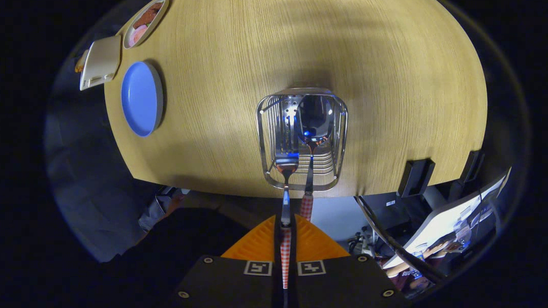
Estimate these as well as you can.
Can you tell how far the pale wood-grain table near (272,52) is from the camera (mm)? 183 mm, roughly.
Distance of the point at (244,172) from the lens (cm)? About 32.2 cm from the camera.
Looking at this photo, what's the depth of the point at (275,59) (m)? Its depth is about 0.188 m.
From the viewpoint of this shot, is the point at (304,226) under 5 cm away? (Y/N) N
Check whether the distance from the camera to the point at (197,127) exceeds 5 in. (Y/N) Y
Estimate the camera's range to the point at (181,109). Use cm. It's roughly 28.2 cm from the lens.
